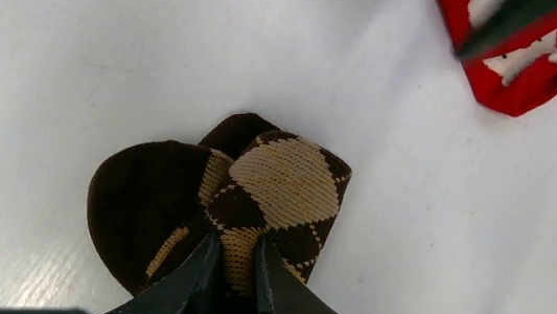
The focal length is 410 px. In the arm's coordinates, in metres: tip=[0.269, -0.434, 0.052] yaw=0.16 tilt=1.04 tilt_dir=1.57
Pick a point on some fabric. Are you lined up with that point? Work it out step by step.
Fabric: at (255, 180)
Spot straight below the gripper: (241, 244)
Error right in the image ~ 0.003 m
Error up in the image ~ 0.022 m
Image right, in the arm's axes = (cos(yaw), sin(yaw)) = (cos(0.16), sin(0.16)) = (0.987, 0.159)
Image up, in the arm's axes = (-sin(yaw), cos(yaw)) = (-0.159, 0.987)
Move = error right * image right + error up * image up = 0.003 * (0.987, 0.159) + 0.022 * (-0.159, 0.987) = (-0.001, 0.022) m
Target = tip + move = (0.269, -0.434) + (-0.001, 0.022) = (0.268, -0.412) m
Distance to move = sqrt((-0.001)**2 + 0.022**2) = 0.022 m
Lined up (within 0.02 m)? 0.022 >= 0.02, so no
